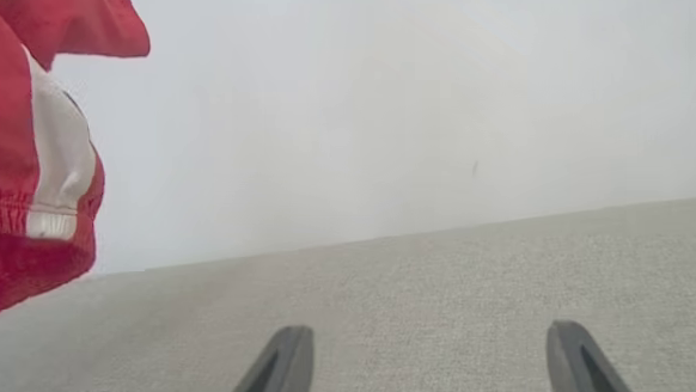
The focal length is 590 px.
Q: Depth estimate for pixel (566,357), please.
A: 0.093 metres
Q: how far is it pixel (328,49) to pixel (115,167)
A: 0.304 metres
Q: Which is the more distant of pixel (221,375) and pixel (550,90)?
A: Pixel (550,90)
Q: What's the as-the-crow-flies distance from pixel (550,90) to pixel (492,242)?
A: 0.216 metres
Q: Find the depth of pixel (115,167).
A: 0.755 metres
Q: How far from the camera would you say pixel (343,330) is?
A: 0.342 metres
